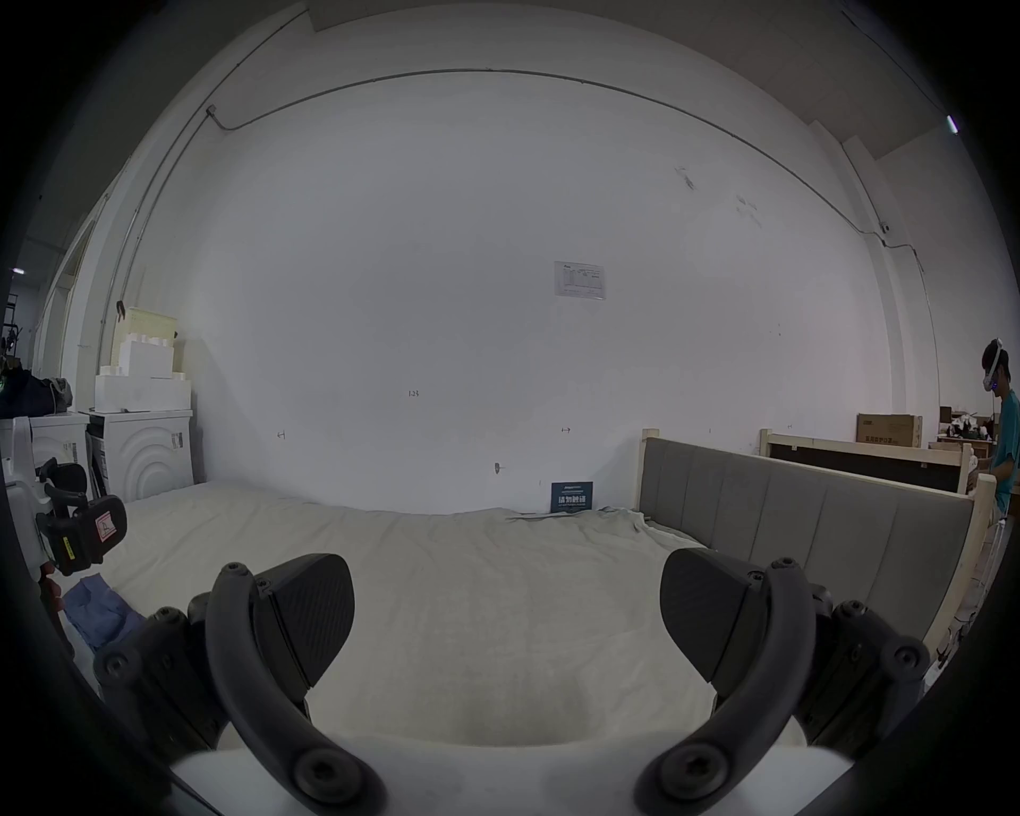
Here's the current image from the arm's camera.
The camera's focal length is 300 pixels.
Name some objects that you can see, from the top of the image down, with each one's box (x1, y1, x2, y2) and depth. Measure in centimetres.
white paper notice: [555, 262, 605, 300], 120.2 cm
dark sign: [550, 481, 593, 513], 120.4 cm

